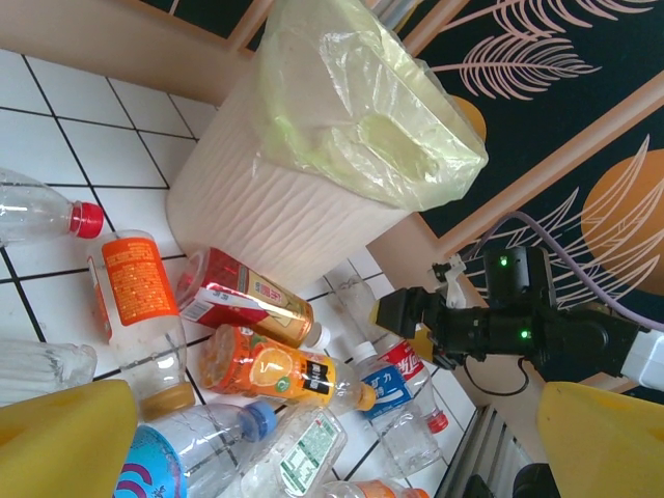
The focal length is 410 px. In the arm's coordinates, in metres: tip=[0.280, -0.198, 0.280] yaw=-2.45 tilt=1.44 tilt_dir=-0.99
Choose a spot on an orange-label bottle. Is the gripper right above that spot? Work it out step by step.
Orange-label bottle: at (135, 296)
Spot straight below the gripper: below the picture
Error right in the picture: about -0.026 m
Error up in the picture: about 0.185 m
Picture right, in the arm's axes = (cos(yaw), sin(yaw)) = (cos(-2.45), sin(-2.45)) = (-0.770, -0.638)
Picture up, in the arm's axes = (-sin(yaw), cos(yaw)) = (0.638, -0.770)
Move = error right * picture right + error up * picture up = -0.026 * (-0.770, -0.638) + 0.185 * (0.638, -0.770) = (0.138, -0.126) m
Target = tip + move = (0.280, -0.198) + (0.138, -0.126) = (0.418, -0.324) m
Length of the move = sqrt(0.138^2 + (-0.126)^2) = 0.187 m
Lined up (within 0.02 m)? 0.187 >= 0.02, so no
